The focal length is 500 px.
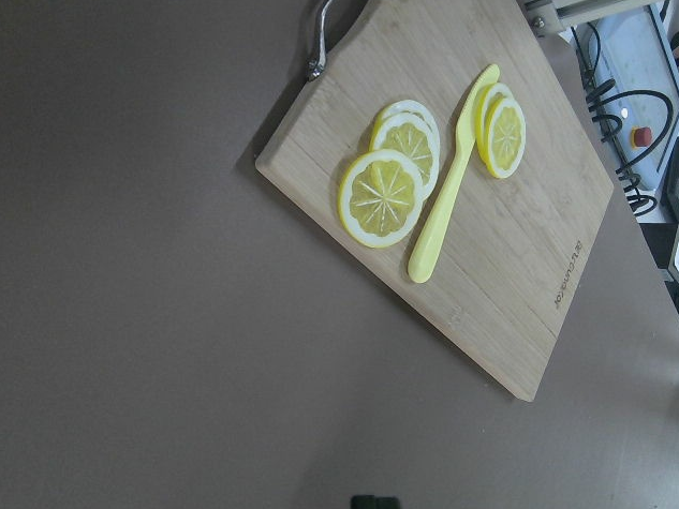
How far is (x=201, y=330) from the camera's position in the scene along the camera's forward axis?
0.256m

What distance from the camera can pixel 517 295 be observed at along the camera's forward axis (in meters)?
0.408

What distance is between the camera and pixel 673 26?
2.891 feet

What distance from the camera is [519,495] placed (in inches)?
18.34

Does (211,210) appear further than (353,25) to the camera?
No

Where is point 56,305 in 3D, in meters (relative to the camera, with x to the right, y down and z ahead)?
(-0.121, 0.022, 0.214)

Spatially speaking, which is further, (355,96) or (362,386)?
(362,386)

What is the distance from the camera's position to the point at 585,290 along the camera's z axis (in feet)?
1.711

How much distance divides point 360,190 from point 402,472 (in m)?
0.212

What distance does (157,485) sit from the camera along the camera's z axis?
24.7 centimetres

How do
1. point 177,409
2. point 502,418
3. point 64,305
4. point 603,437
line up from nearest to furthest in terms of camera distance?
point 64,305 < point 177,409 < point 502,418 < point 603,437

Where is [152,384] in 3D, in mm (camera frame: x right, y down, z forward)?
(-91, 63, 242)

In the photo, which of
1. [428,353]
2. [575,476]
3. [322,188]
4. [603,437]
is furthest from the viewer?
[603,437]

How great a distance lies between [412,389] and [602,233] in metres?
0.314

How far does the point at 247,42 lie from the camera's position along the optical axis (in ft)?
0.858

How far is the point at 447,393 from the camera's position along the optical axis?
388 millimetres

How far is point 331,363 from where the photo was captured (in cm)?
31.3

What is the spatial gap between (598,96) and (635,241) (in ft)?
0.581

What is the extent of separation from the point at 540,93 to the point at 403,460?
1.009 feet

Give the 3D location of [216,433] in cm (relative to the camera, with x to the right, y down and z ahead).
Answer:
(-6.6, 9.5, 26.5)

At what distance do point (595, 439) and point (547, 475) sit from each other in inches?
4.14

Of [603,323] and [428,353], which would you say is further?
[603,323]

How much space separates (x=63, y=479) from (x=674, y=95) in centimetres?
98.3
